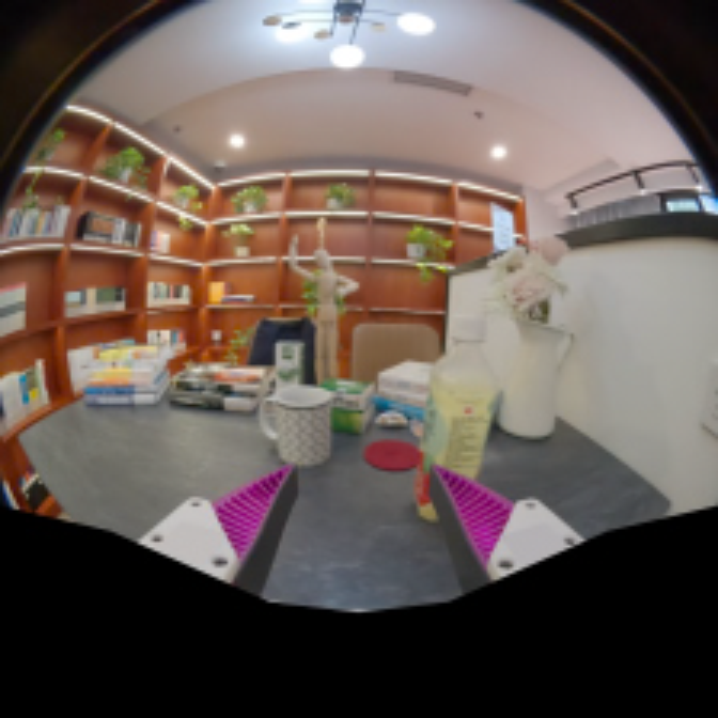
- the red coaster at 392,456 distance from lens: 16 in
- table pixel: 193,466
